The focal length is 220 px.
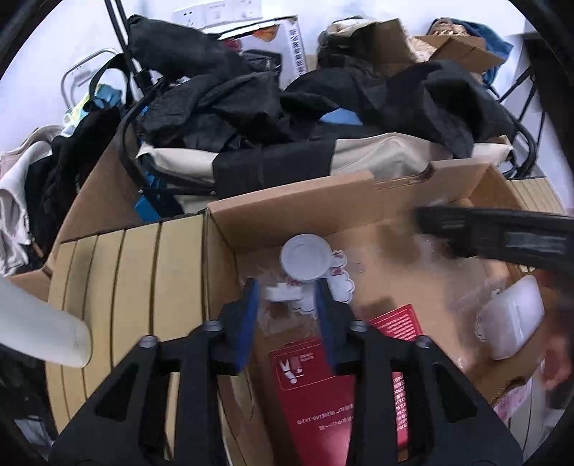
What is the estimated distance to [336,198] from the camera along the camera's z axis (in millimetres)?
161

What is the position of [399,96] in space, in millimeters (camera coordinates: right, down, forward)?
(183, -212, 272)

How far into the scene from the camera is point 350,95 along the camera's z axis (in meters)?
0.394

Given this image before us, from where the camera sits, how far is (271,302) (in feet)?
0.553

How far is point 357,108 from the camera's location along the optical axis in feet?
1.347

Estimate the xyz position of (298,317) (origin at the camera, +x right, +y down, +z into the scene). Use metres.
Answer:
(0.010, 0.069, 0.163)

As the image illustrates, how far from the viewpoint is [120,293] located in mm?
179

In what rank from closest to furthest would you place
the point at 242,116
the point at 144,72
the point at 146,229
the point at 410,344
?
the point at 410,344, the point at 146,229, the point at 242,116, the point at 144,72

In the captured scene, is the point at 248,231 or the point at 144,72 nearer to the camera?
the point at 248,231

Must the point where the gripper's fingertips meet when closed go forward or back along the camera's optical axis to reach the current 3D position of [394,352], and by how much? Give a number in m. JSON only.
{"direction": "back", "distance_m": 0.070}

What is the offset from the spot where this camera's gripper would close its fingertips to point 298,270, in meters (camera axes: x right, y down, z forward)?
(0.010, -0.003, 0.036)

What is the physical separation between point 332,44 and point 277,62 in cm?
15.4

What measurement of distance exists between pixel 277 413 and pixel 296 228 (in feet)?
0.495

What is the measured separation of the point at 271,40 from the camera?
0.398 m

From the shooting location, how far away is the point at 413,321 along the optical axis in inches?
4.74

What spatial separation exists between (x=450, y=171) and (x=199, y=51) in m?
0.453

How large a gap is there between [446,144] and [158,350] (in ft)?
1.139

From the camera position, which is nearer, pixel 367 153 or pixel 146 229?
pixel 146 229

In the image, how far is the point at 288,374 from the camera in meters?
0.110

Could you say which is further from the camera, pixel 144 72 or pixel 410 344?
pixel 144 72

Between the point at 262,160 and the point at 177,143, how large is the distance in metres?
0.141

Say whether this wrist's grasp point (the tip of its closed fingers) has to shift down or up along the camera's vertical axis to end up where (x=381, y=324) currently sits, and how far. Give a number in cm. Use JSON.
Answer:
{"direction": "down", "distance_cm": 2.6}

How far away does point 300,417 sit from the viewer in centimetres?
9.4

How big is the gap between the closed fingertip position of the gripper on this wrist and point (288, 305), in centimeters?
4.6

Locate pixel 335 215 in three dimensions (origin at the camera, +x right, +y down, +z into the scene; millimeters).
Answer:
(42, -11, 178)

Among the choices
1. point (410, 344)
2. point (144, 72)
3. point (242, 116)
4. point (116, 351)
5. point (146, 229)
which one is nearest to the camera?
point (410, 344)

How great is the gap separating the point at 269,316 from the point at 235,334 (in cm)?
9.6
